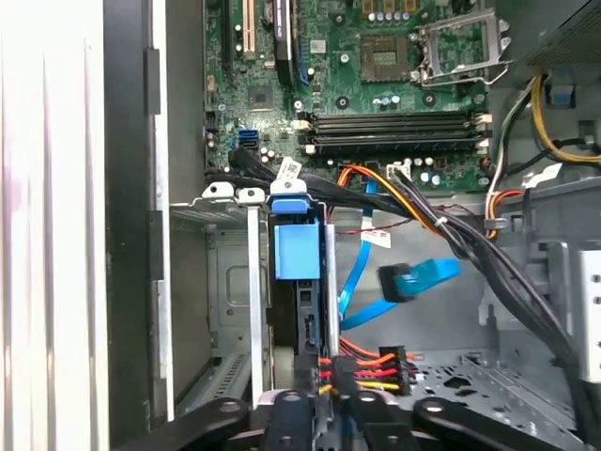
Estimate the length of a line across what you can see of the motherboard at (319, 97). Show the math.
Real size ≈ 24.3 cm
Edge pixels: (206, 97), (486, 97)
Size in pixels = 486 - 206 = 280 px
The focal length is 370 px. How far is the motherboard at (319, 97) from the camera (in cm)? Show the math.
Depth = focal length · real size / size in pixels = 370 · 24.3 / 280 = 32.1 cm
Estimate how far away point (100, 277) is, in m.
0.34
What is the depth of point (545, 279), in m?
0.32
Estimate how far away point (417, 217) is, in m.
0.26
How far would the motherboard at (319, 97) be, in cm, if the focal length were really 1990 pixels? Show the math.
Depth = focal length · real size / size in pixels = 1990 · 24.3 / 280 = 172.7 cm
